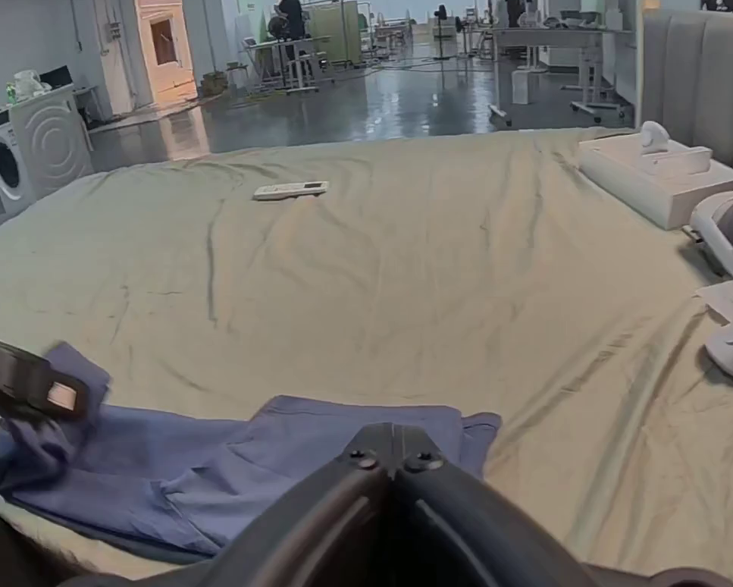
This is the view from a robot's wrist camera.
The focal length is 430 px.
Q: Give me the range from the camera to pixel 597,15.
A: ~282.0 centimetres
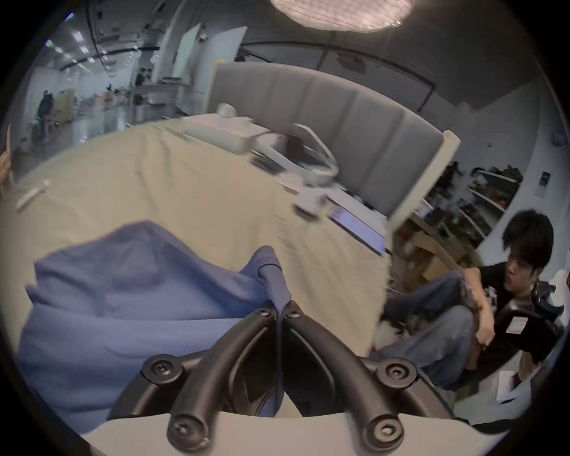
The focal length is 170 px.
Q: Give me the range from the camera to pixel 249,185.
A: ~36.2 centimetres
